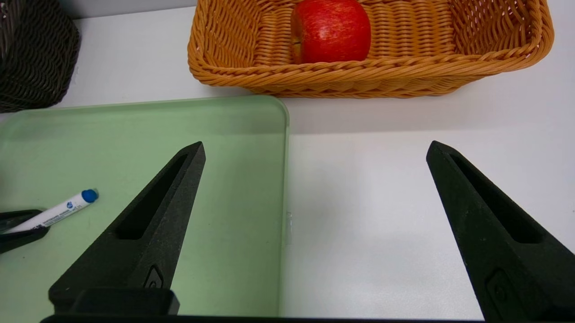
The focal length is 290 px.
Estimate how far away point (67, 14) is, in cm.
39.5
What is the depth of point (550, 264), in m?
0.06
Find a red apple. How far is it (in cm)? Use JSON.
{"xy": [330, 30], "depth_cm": 25.3}
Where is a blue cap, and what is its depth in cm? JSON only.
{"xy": [89, 195], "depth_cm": 31.7}
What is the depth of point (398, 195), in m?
0.28
